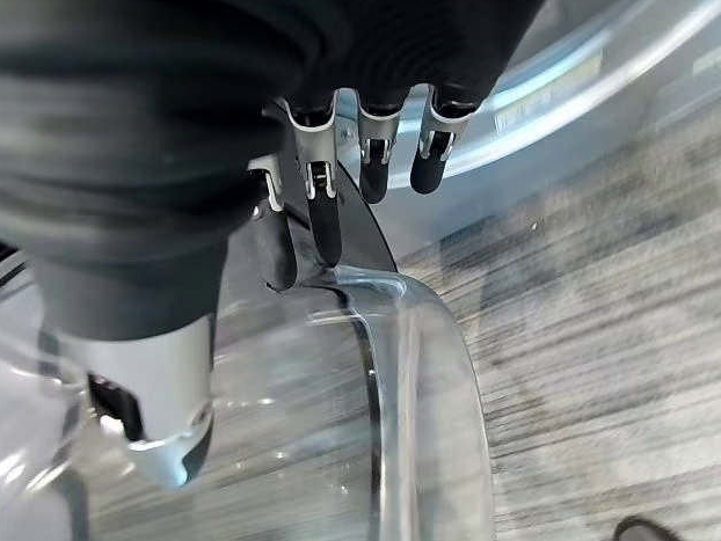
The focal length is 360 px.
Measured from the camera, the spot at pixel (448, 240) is 22 in away.
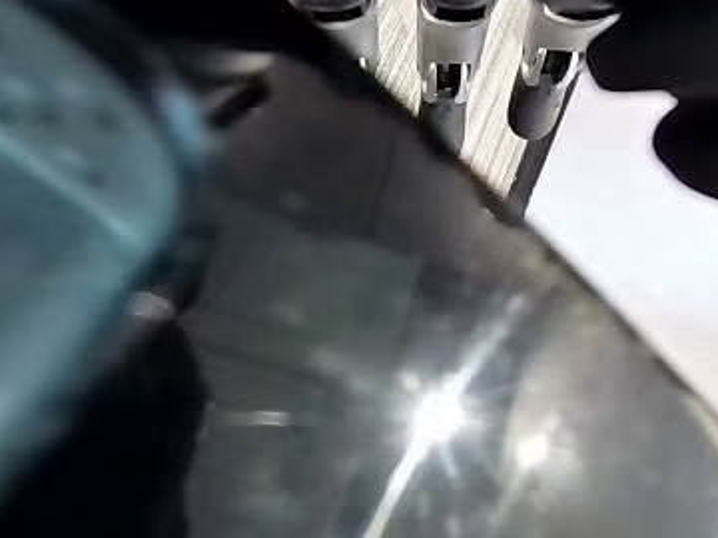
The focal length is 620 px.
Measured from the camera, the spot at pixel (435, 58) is 5 in away.
